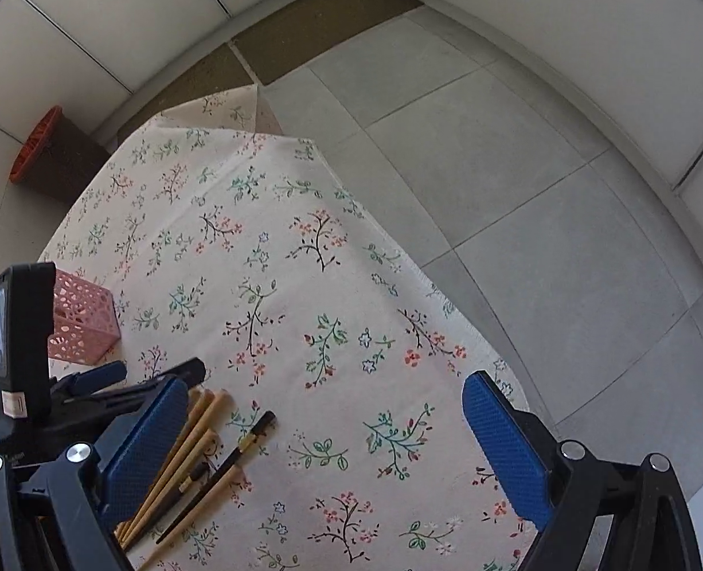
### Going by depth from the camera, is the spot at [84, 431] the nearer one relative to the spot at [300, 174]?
yes

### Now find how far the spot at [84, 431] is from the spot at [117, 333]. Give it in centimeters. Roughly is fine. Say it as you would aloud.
twenty-three centimetres

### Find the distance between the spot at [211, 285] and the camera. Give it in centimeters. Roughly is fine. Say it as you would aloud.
thirty centimetres

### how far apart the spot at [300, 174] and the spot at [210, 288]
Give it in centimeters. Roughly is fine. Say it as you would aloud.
thirteen centimetres

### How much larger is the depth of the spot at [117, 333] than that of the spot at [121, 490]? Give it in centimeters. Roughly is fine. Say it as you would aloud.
twenty-six centimetres

